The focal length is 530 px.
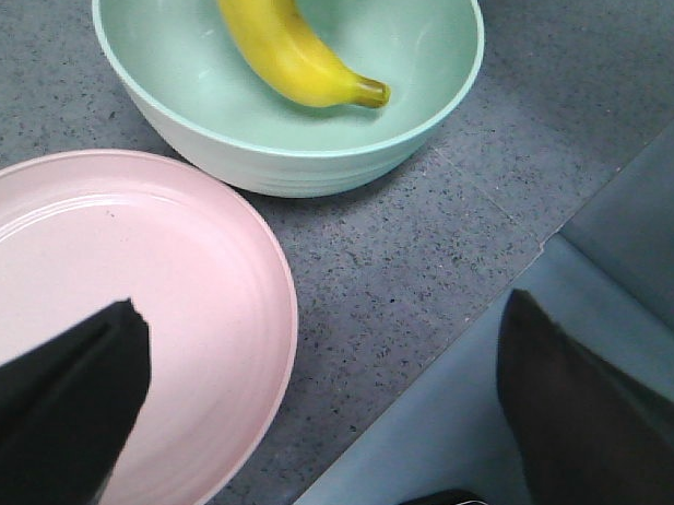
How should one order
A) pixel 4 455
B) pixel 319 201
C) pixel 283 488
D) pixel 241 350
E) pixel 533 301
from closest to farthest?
pixel 4 455
pixel 533 301
pixel 283 488
pixel 241 350
pixel 319 201

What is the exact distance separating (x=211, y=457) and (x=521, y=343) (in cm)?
18.7

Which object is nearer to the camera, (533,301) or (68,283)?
(533,301)

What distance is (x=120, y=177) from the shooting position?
0.987ft

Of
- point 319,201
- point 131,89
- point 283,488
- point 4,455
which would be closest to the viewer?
point 4,455

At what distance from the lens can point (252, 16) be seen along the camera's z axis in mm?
289

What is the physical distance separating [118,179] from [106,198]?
12mm

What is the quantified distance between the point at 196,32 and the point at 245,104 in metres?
0.05

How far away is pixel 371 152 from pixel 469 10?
11.1 cm

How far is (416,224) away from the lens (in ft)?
1.08

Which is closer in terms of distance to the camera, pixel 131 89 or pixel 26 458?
pixel 26 458

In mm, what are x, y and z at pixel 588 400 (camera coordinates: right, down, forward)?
(37, 22, 80)

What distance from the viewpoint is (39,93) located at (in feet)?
1.10

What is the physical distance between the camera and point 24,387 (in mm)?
70

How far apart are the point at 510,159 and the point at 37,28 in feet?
1.10

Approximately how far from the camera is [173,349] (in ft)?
0.90

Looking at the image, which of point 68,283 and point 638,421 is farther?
point 68,283

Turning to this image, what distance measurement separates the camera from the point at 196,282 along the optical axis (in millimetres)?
290

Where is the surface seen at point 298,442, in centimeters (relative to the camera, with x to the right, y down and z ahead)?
(-1.8, 9.1, 26.5)

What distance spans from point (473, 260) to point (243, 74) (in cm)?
19.0

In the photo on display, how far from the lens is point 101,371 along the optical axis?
0.08m

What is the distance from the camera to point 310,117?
1.133ft

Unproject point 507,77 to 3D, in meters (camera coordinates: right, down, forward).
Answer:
(0.129, -0.133, 0.401)
